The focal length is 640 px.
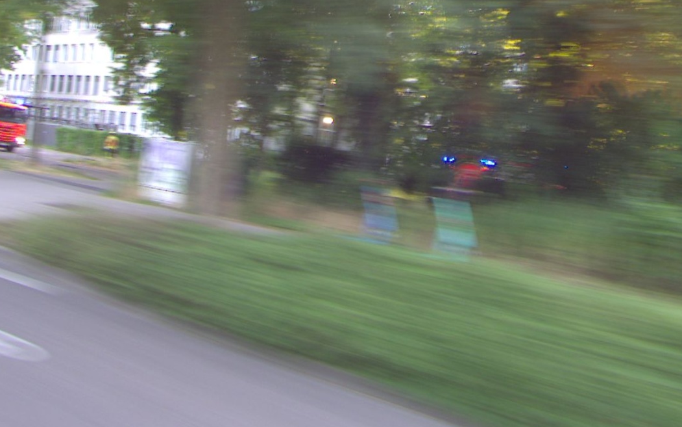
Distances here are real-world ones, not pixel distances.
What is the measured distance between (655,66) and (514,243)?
5.87 meters

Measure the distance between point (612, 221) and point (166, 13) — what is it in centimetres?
799

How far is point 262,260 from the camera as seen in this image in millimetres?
6038

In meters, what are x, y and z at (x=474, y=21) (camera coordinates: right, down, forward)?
(1.10, -1.53, 5.25)

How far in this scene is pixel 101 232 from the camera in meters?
7.24

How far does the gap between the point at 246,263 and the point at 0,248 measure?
3.67m

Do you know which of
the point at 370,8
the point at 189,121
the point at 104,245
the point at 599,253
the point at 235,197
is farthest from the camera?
the point at 189,121

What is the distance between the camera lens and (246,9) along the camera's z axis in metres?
8.28

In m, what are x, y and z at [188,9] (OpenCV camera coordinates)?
(-2.15, -2.76, 8.79)

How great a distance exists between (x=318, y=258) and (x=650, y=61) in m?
10.8

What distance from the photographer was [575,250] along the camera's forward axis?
9.90m

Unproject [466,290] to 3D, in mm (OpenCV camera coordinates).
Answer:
(984, 583, 5157)

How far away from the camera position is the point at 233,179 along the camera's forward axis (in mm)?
13591

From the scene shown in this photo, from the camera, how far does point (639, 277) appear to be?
9.83m

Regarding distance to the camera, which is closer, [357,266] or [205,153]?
[357,266]

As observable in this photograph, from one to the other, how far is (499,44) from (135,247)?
959 centimetres

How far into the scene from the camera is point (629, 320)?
462cm

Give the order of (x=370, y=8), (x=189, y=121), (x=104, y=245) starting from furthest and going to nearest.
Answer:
(x=189, y=121) → (x=104, y=245) → (x=370, y=8)

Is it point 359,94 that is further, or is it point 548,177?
point 548,177

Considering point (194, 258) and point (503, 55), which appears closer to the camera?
point (194, 258)

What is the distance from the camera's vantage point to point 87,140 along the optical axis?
45.6m

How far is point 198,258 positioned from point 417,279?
83.5 inches

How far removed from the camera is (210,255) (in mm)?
6090
